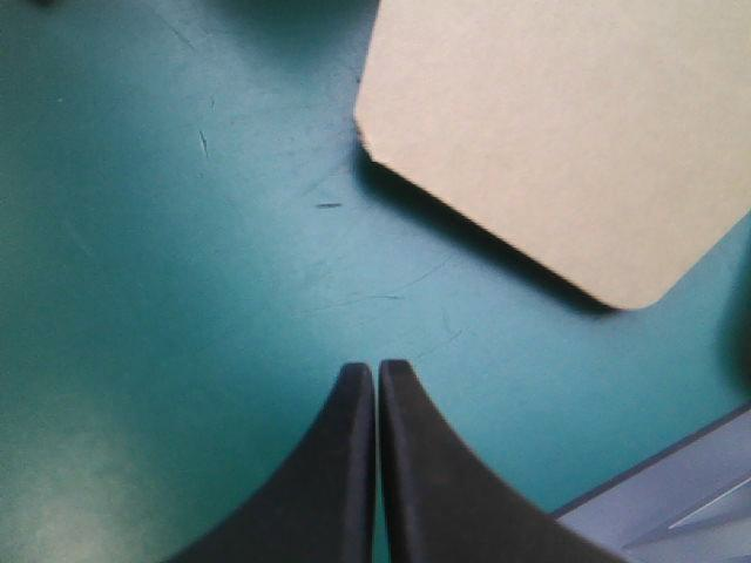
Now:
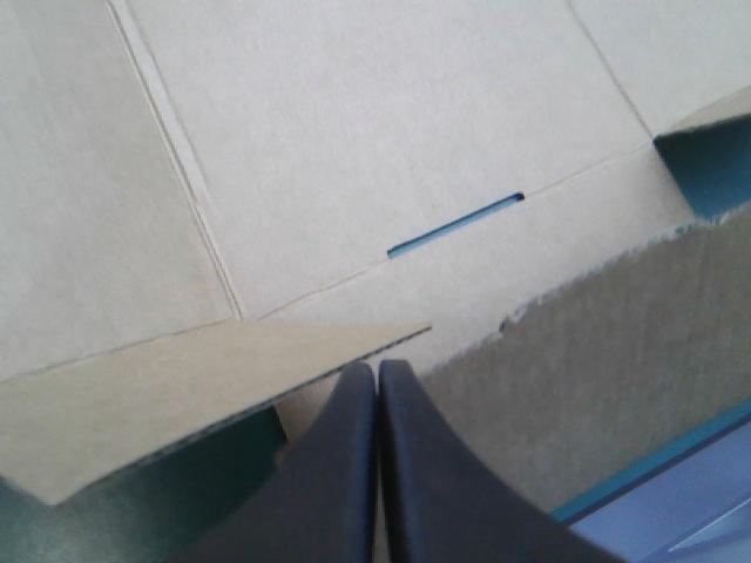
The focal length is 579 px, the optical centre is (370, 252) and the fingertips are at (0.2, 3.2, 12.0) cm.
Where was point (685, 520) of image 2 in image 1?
[685, 500]
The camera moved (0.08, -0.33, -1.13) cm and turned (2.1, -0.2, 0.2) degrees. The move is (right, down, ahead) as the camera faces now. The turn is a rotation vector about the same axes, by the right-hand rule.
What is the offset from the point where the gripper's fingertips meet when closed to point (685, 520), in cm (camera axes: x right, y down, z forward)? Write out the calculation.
In image 1: (685, 500)
Lens distortion: small
Without the rotation = (685, 500) rotated by (-2.1, 0.2, -0.2) degrees = (694, 525)
Shift in x = 694 - 685 = 9 px, too small to triangulate
Estimated depth ≈ 20.4 cm
Right of the camera ≈ 11.0 cm
Down from the camera ≈ 9.3 cm
From the fingertips = (right, down, depth) - fingertips = (11.0, 9.3, 20.4) - (0.2, 3.2, 12.0) = (10.8, 6.1, 8.4) cm
Between the fingers? no
